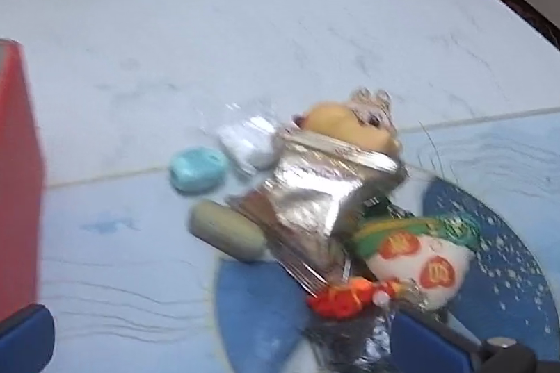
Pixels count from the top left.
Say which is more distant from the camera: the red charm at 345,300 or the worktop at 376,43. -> worktop
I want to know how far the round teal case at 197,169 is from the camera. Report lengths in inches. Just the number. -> 13.4
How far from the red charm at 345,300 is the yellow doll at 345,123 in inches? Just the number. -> 5.1
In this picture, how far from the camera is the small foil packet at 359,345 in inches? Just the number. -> 9.9
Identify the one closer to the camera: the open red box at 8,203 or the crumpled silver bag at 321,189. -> open red box
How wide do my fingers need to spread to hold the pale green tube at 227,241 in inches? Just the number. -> 1.0
